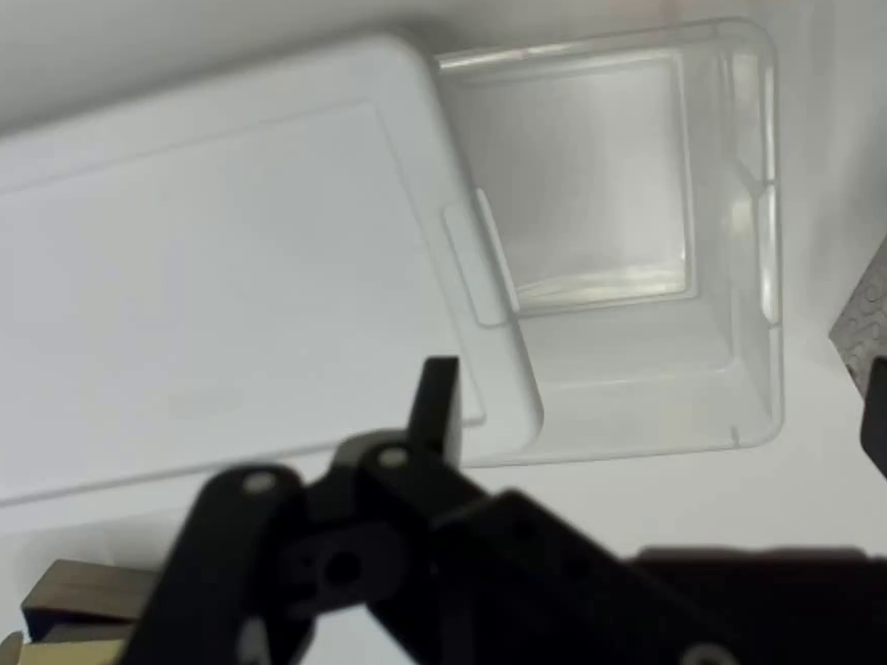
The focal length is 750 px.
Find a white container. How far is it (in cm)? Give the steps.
Position in the image: (614, 127)
Edges: (603, 38), (649, 453)
Apparent span = sqrt((649 - 603)^2 + (453 - 38)^2) = 418 px
Real span ≈ 25.5 cm
Depth = focal length * real span / apparent span = 750 * 25.5 / 418 = 45.8 cm
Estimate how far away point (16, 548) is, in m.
0.63
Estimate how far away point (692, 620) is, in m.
0.07
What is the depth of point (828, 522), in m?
0.53
